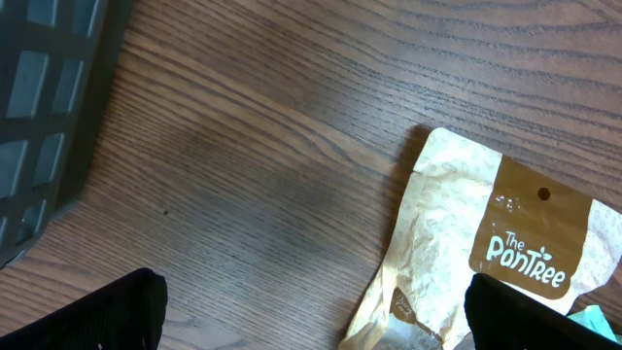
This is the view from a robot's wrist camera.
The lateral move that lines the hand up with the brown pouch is 10cm right.
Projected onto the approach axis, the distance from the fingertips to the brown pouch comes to 7cm.
